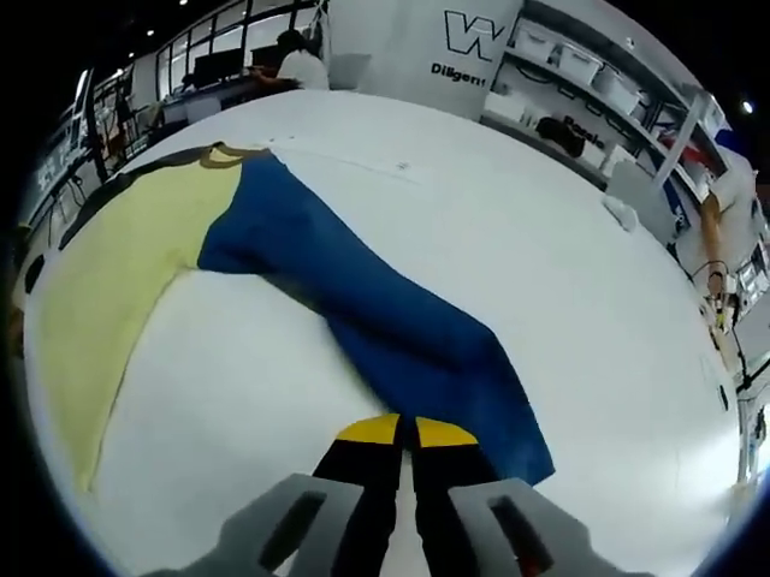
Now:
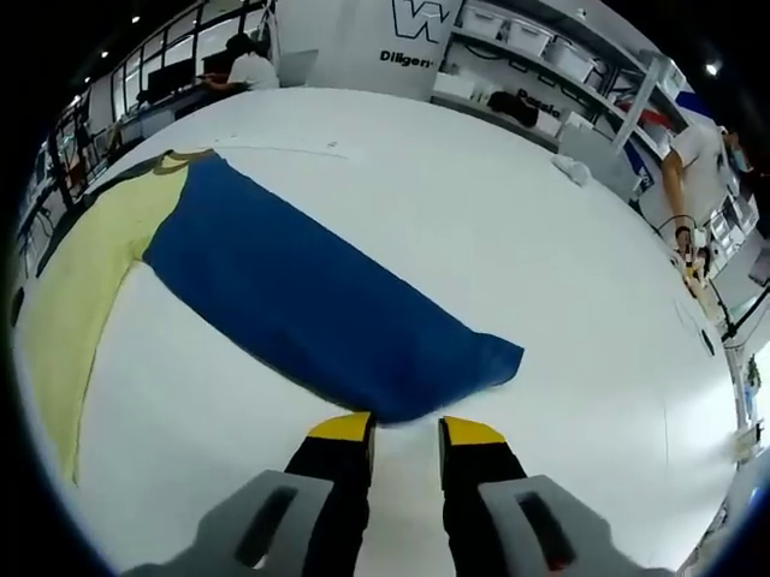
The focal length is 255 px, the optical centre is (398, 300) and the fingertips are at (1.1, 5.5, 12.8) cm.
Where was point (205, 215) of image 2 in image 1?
[260, 221]
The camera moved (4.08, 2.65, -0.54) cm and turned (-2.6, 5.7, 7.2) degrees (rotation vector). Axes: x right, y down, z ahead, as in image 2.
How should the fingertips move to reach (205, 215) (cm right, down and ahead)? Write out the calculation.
Match in image 1: (260, 221)
Lens distortion: too large to triangulate
Depth ≈ 17.4 cm
Right of the camera ≈ -17.8 cm
Down from the camera ≈ -7.9 cm
Offset = (right, down, depth) - fingertips = (-17.8, -7.9, 17.4) - (1.1, 5.5, 12.8) = (-18.9, -13.4, 4.6) cm
If I closed now, would that point be between the fingertips? no
